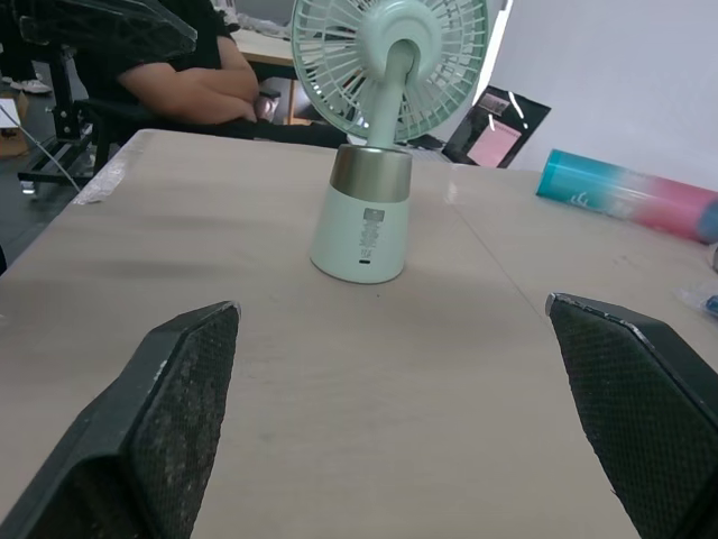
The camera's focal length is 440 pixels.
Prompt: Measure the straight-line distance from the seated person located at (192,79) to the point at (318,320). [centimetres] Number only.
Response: 90.8

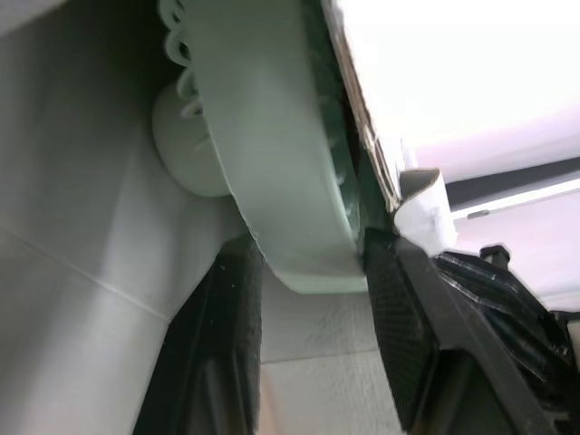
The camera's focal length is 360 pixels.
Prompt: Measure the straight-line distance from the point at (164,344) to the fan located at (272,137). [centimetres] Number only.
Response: 4.3

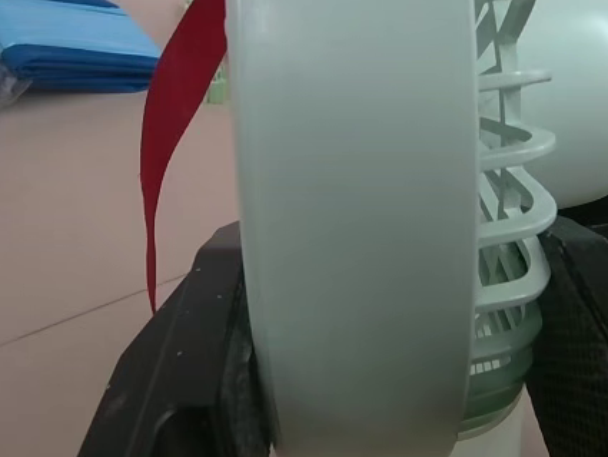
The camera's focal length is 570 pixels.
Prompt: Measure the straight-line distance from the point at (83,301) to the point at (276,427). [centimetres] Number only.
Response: 23.1

